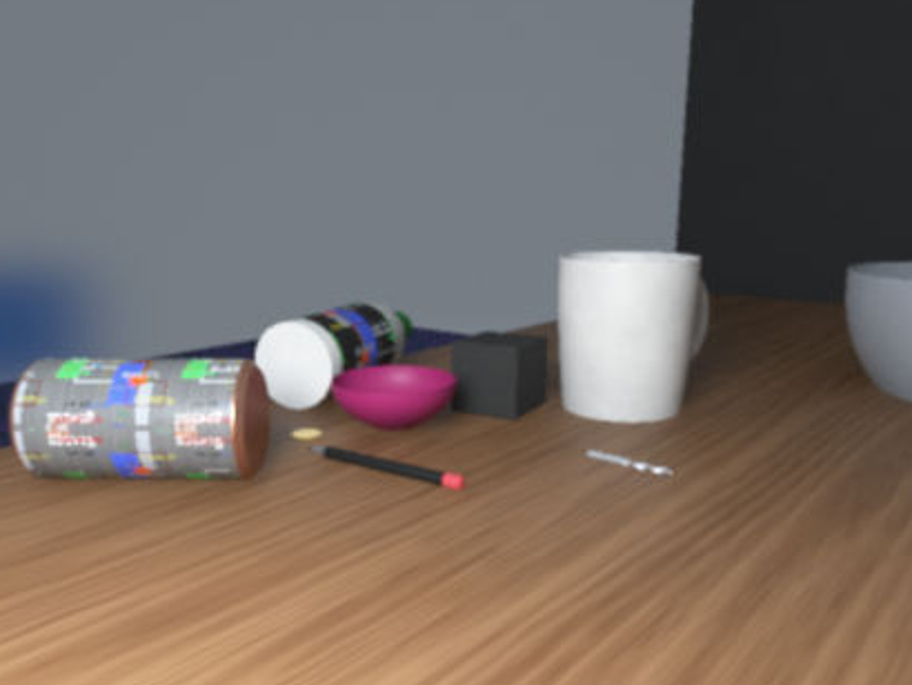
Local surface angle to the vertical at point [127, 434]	2 degrees
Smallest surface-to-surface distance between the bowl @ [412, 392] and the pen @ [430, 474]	4.0 cm
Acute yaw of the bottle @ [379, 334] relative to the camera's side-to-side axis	70 degrees
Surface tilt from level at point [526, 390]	90 degrees
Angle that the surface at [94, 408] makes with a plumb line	26 degrees
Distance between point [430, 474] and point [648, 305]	19.8 cm
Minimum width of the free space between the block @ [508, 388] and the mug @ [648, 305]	0.8 cm
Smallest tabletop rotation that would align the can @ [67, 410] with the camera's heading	90 degrees
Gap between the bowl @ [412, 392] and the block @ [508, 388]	0.9 cm
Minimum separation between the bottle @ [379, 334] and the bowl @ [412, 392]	1.3 cm
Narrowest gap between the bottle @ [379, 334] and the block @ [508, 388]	7.8 cm
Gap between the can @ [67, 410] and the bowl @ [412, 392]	5.8 cm
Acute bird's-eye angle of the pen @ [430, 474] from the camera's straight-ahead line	57 degrees
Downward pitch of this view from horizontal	10 degrees
